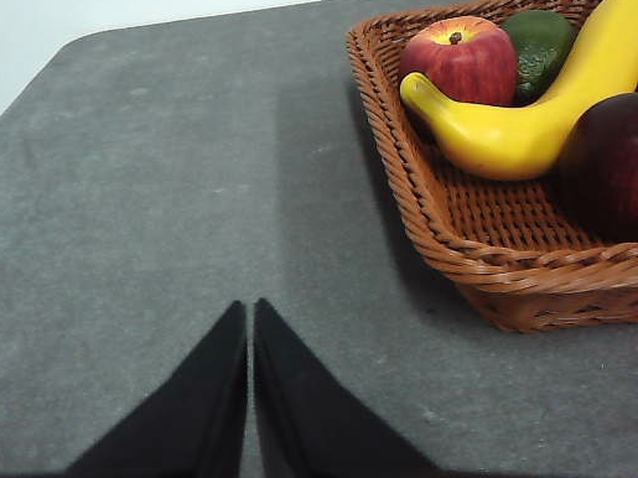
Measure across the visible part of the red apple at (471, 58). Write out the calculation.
Physical span ≈ 6.6 cm
Opposite edges: (403, 49), (517, 65)
Span in pixels = √((517 − 403)² + (65 − 49)²) = 115 px
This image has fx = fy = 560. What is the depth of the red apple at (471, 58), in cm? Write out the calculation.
Depth = focal length × physical span ÷ span in pixels = 560 × 6.6 ÷ 115 = 32.1 cm
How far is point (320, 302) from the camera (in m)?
0.28
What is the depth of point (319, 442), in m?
0.07
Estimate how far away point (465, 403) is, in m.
0.22
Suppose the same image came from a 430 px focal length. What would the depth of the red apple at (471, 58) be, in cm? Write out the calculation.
Depth = focal length × physical span ÷ span in pixels = 430 × 6.6 ÷ 115 = 24.7 cm
